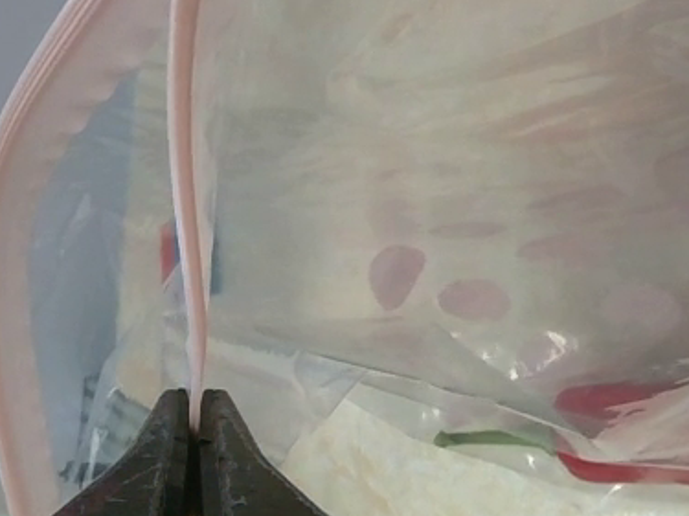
[request] Pixel column 322, row 118 farther than pixel column 603, row 421 by?
[reply] approximately 17 cm
[request] Pixel column 17, row 26 farther than pixel column 124, row 485 by?
[reply] approximately 65 cm
[request] Pixel column 500, row 0 farther than pixel column 642, row 224 by?
[reply] approximately 7 cm
